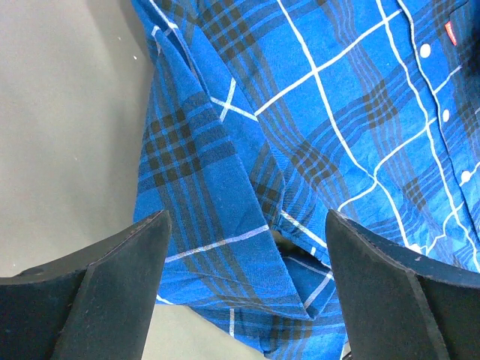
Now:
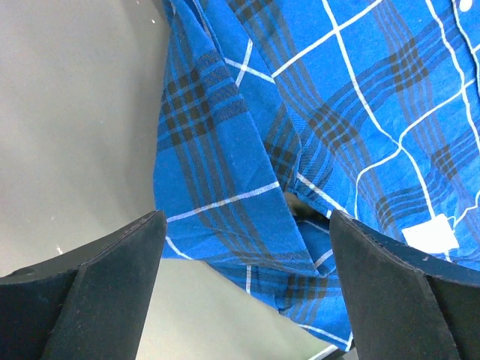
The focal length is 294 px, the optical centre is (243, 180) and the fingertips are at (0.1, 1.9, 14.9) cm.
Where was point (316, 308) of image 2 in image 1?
[302, 348]
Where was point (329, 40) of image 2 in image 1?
[308, 81]
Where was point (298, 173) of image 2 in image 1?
[282, 210]
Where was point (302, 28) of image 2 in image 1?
[283, 68]
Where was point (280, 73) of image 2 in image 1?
[262, 111]
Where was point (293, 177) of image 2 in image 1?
[277, 214]
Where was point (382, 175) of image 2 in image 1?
[360, 208]
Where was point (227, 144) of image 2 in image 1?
[215, 186]
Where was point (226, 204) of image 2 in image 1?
[213, 248]
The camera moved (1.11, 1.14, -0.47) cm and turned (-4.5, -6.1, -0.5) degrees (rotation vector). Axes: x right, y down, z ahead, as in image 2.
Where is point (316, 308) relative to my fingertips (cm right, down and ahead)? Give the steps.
Match in image 1: (302, 348)
Lens distortion: small
Without the rotation = (302, 348) rotated by (4.5, 6.1, 0.5) degrees = (331, 323)
Parallax in x = 331 - 316 = 15 px
Pixels from centre = 331 - 243 = 88 px
Depth = (focal length · move right - pixels from centre · move ahead) / parallax = (294 · 1.11 - 88 · (-0.47)) / 15 = (326.34 - (-41.36)) / 15 = 367.7 / 15 = 24.5 cm
Right of the camera = (x - centre x) · depth / focal length = (316 - 243) · 24.5 / 294 = 6.1 cm
Down from the camera = (y - centre y) · depth / focal length = (308 - 180) · 24.5 / 294 = 10.7 cm
Offset = (right, down, depth) - fingertips = (6.1, 10.7, 24.5) - (0.1, 1.9, 14.9) = (6.0, 8.8, 9.6) cm
Would closing now pinch that exact spot? no
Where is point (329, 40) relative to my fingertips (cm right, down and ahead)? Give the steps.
Match in image 1: (308, 81)
Lens distortion: small
Without the rotation = (308, 81) rotated by (4.5, 6.1, 0.5) degrees = (345, 52)
Parallax in x = 345 - 329 = 16 px
Pixels from centre = 345 - 243 = 102 px
Depth = (focal length · move right - pixels from centre · move ahead) / parallax = (294 · 1.11 - 102 · (-0.47)) / 16 = (326.34 - (-47.94)) / 16 = 374.28 / 16 = 23.4 cm
Right of the camera = (x - centre x) · depth / focal length = (329 - 243) · 23.4 / 294 = 6.8 cm
Down from the camera = (y - centre y) · depth / focal length = (40 - 180) · 23.4 / 294 = -11.1 cm
Offset = (right, down, depth) - fingertips = (6.8, -11.1, 23.4) - (0.1, 1.9, 14.9) = (6.7, -13.0, 8.5) cm
Would closing now pinch that exact spot? no
